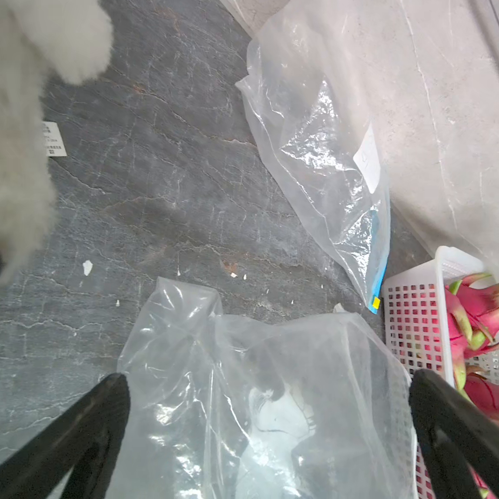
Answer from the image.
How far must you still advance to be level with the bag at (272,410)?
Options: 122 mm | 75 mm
122 mm
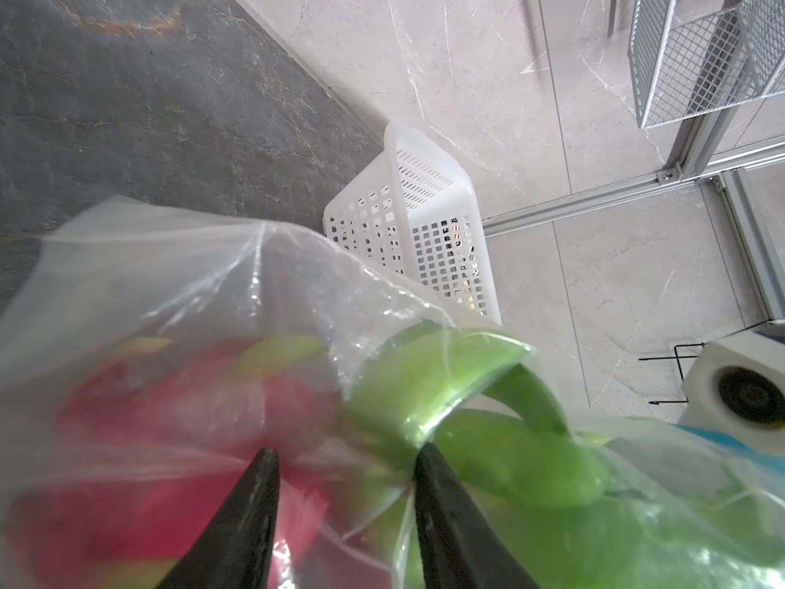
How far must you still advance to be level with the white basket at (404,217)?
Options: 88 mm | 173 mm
173 mm
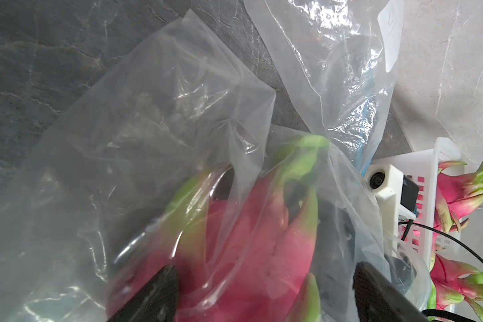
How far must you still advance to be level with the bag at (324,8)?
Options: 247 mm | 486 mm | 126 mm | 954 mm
126 mm
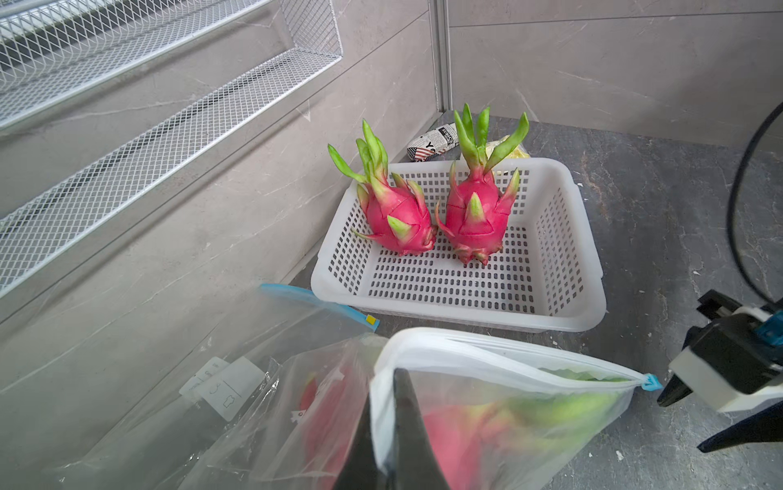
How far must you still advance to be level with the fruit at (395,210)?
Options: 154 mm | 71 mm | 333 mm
333 mm
